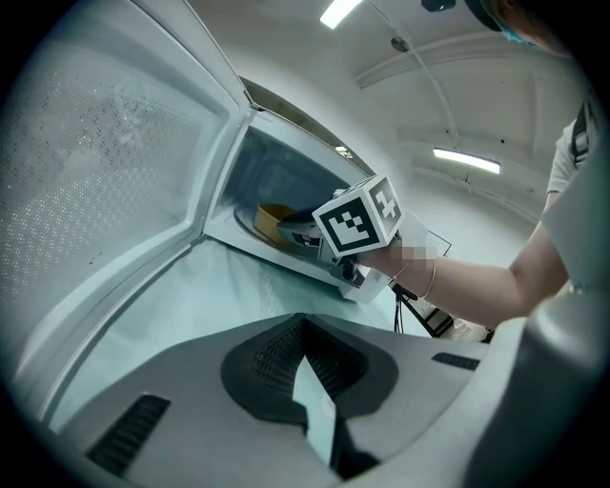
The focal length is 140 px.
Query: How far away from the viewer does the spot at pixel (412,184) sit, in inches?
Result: 128.2 in
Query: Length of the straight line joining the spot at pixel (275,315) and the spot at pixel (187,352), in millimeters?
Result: 178 mm
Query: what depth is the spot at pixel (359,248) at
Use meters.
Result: 0.153 m
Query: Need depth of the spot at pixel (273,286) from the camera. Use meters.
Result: 0.257 m
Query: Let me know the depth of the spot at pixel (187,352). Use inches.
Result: 1.6 in
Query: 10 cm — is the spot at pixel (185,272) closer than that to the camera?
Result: no
